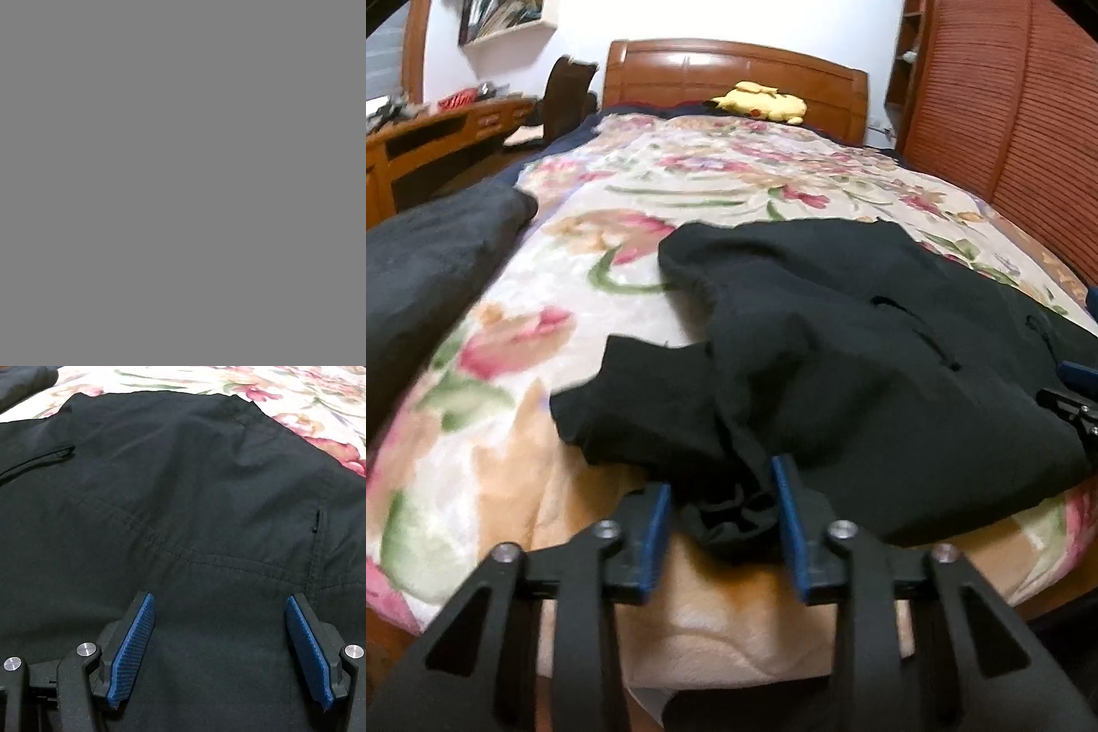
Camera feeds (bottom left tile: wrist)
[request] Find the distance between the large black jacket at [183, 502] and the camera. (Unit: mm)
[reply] 167
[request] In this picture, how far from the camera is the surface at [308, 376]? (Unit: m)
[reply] 0.691
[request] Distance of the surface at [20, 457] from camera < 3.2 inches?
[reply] No.
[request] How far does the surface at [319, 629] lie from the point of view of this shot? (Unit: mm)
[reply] 84
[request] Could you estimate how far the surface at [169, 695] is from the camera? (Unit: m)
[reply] 0.096
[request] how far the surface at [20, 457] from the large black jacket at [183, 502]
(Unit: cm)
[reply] 15.6
